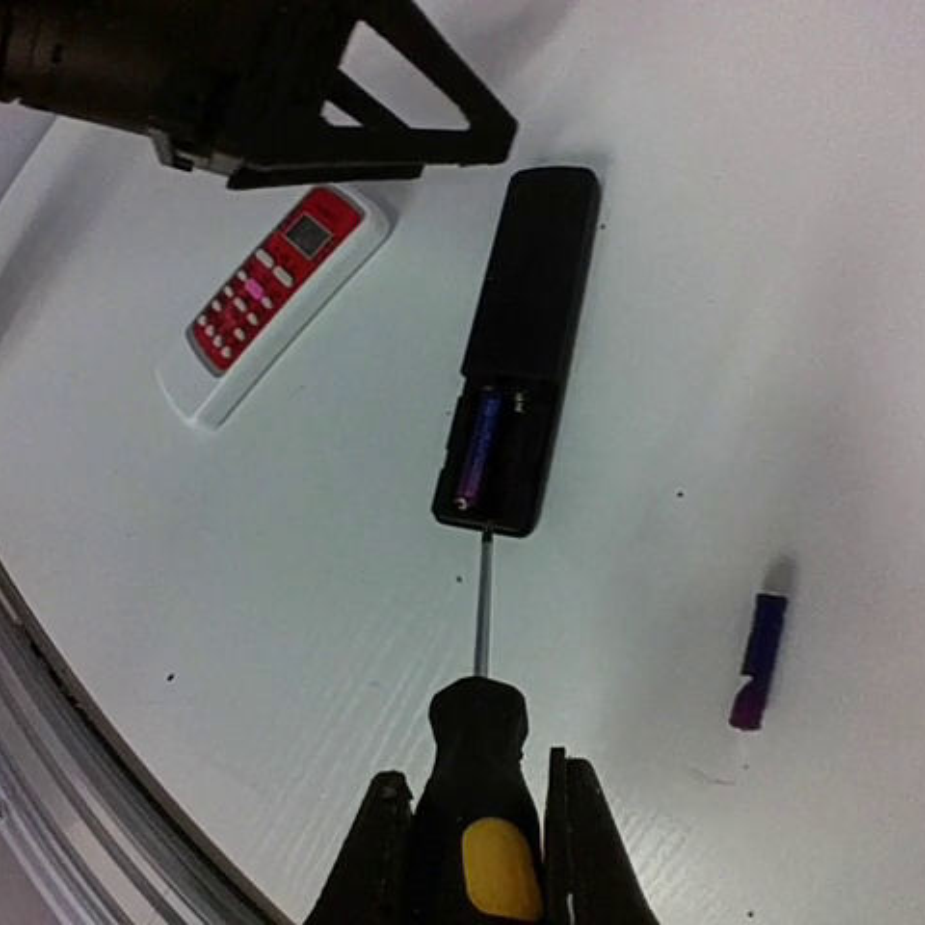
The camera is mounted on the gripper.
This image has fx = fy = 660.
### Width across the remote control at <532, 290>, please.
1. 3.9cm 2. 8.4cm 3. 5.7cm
1. 3.9cm

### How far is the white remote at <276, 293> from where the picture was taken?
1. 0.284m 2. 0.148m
1. 0.284m

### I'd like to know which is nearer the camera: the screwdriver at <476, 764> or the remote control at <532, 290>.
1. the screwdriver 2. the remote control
1. the screwdriver

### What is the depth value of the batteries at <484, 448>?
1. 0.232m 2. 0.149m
1. 0.232m

